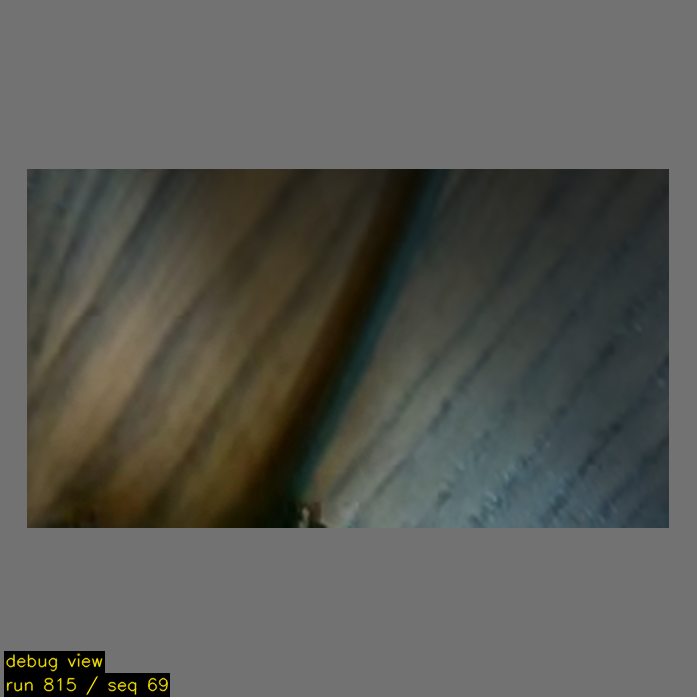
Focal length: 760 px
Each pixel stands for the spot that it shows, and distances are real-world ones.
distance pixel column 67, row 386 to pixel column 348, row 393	1.3 inches
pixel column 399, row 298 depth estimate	3.6 inches
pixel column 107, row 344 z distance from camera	3.5 inches
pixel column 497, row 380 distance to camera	3.7 inches
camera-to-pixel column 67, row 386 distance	3.5 inches
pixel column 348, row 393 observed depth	3.7 inches
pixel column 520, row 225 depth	3.5 inches
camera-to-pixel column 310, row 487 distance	3.8 inches
